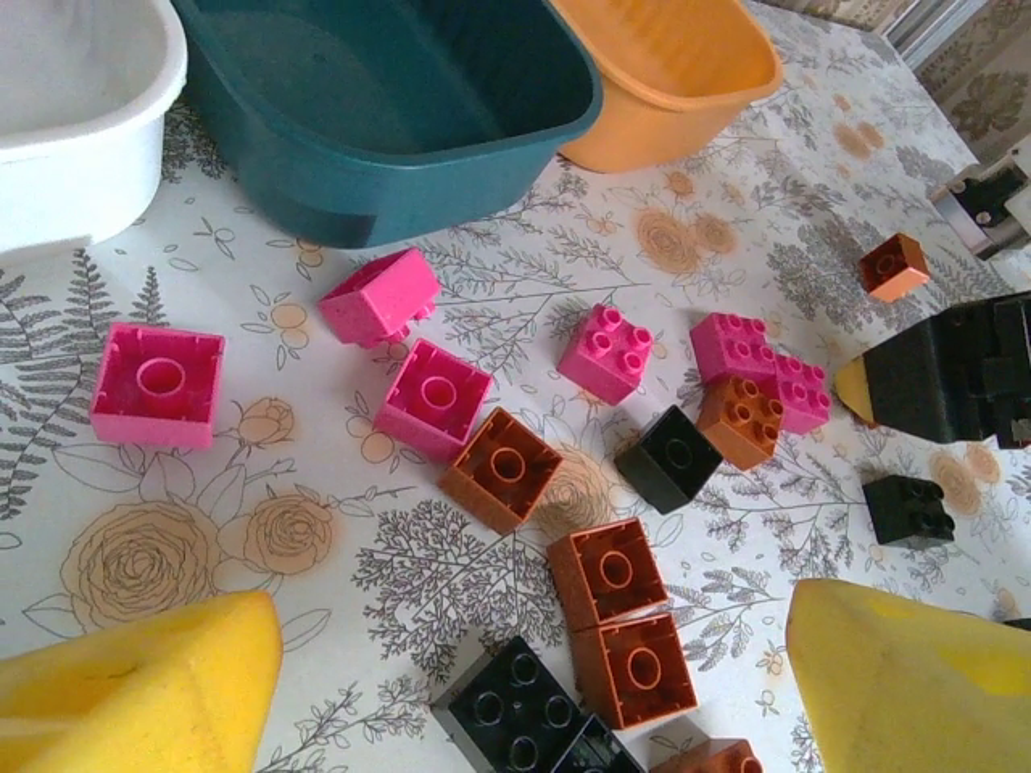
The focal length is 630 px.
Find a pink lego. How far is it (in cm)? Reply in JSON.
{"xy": [155, 395], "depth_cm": 18.4}
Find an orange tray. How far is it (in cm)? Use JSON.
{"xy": [682, 63], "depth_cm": 41.5}
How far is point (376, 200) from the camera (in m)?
0.224
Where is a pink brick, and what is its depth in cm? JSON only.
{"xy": [435, 398], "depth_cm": 22.9}
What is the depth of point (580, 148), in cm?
33.4
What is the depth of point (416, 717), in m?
0.194
